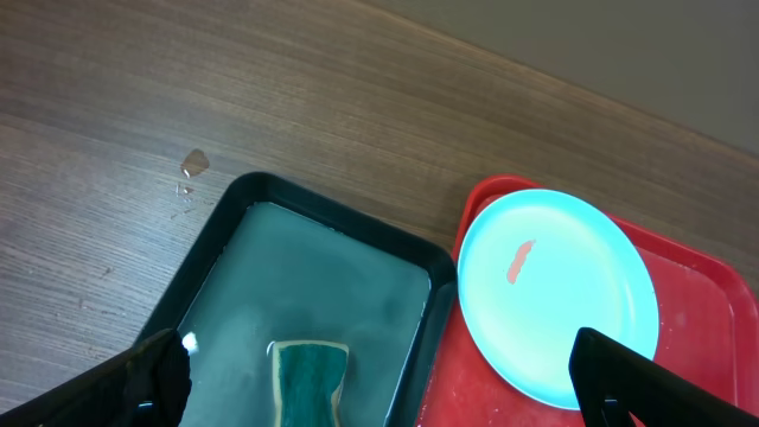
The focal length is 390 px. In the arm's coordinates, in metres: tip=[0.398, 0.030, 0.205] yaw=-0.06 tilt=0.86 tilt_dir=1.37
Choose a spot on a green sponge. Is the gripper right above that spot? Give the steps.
Green sponge: at (310, 365)
Spot straight below the gripper: (330, 365)
Gap right in the picture ≈ -0.014 m
Gap up in the picture ≈ -0.001 m
Picture right, in the arm's axes = (cos(yaw), sin(yaw)) = (cos(-0.06), sin(-0.06)) = (0.998, -0.060)
Picture up, in the arm's axes = (-sin(yaw), cos(yaw)) = (0.060, 0.998)
Move = gap right × picture right + gap up × picture up = -0.014 × (0.998, -0.060) + (-0.001) × (0.060, 0.998) = (-0.014, 0.000) m
New position = tip + move = (0.398, 0.030) + (-0.014, 0.000) = (0.384, 0.030) m
Length of the move = √((-0.014)² + 0.000²) = 0.014 m
Lined up (within 0.02 m)? 0.014 < 0.02, so yes
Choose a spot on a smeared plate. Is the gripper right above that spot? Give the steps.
Smeared plate: at (543, 242)
Spot straight below the gripper: (330, 365)
Gap right in the picture ≈ 0.192 m
Gap up in the picture ≈ 0.110 m
Picture right, in the arm's axes = (cos(yaw), sin(yaw)) = (cos(-0.06), sin(-0.06)) = (0.998, -0.060)
Picture up, in the arm's axes = (-sin(yaw), cos(yaw)) = (0.060, 0.998)
Move = gap right × picture right + gap up × picture up = 0.192 × (0.998, -0.060) + 0.110 × (0.060, 0.998) = (0.198, 0.098) m
New position = tip + move = (0.398, 0.030) + (0.198, 0.098) = (0.596, 0.128) m
Length of the move = √(0.198² + 0.098²) = 0.221 m
Lined up (within 0.02 m)? 0.221 ≥ 0.02, so no
